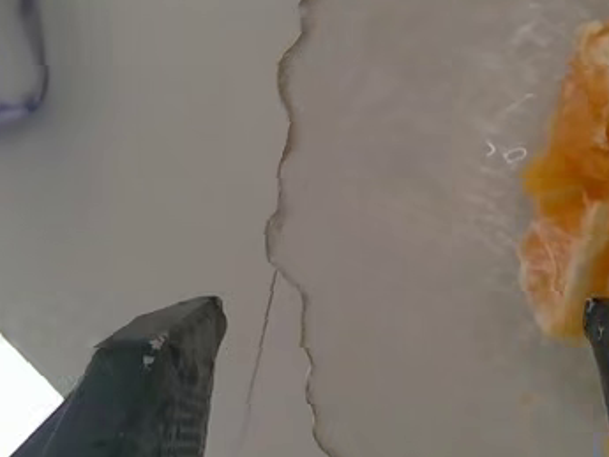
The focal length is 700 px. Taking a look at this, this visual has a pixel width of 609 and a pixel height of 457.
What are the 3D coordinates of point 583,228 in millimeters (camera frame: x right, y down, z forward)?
(55, 0, 135)

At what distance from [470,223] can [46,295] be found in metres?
0.297

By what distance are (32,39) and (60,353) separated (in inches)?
6.97

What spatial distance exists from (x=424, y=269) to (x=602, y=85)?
0.270ft

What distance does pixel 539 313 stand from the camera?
0.487 ft

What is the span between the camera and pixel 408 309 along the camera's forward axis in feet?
0.675

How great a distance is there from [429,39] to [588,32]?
5.7cm

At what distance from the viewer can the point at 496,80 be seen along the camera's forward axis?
174mm

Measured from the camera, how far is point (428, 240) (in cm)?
19.7

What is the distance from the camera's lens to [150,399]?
0.071 meters

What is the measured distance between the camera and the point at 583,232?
135 millimetres

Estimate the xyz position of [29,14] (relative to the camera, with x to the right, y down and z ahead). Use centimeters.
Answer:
(-13.4, -10.4, 34.7)

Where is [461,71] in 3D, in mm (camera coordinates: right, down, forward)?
(40, -41, 180)

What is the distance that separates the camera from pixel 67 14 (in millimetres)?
334

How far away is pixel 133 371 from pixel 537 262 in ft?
0.336

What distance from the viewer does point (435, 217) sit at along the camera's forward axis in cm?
19.4

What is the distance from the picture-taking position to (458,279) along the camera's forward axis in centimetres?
19.2
